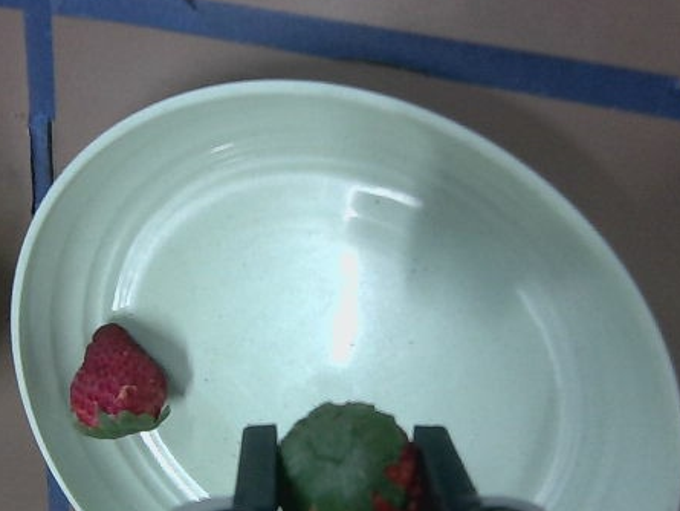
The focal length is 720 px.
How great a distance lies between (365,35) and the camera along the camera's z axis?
186 mm

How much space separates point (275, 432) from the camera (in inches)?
5.83

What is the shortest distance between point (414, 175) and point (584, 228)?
0.042 m

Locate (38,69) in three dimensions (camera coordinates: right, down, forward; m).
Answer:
(-0.092, -0.057, 0.217)

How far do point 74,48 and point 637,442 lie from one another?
19.1 centimetres

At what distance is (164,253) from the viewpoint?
0.215 metres

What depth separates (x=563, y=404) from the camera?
0.637ft

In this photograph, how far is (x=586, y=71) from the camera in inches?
6.87

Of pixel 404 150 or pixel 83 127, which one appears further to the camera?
pixel 83 127

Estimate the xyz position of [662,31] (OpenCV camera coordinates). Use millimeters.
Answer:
(72, -50, 168)

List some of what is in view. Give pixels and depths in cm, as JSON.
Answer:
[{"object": "strawberry", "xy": [349, 482], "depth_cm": 12.7}, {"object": "mint-green plate", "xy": [514, 311], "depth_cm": 19.0}]

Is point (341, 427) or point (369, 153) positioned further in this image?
point (369, 153)

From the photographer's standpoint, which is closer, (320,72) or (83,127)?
(320,72)

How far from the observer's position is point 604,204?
0.184 metres

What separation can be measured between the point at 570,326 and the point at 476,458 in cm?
5.4

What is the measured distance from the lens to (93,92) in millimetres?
214

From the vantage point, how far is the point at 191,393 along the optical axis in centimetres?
23.4
